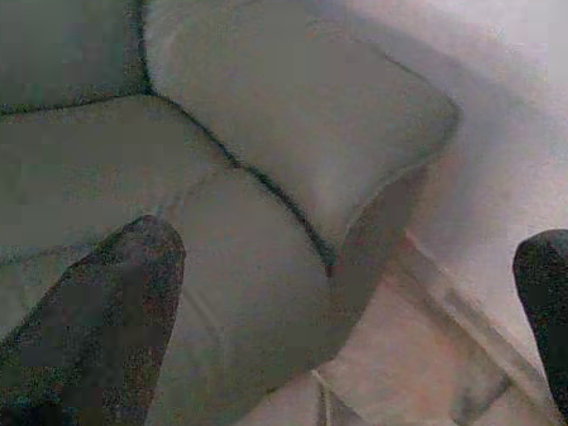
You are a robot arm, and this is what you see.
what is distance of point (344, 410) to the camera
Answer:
37.2 in.
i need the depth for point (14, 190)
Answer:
26.1 in.
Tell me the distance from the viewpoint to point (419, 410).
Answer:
38.2 in.
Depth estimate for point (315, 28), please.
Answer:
31.8 in.
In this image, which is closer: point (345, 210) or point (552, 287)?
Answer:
Point (552, 287).
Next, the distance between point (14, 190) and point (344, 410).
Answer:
26.3 in.
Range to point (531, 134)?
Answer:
35.7 in.
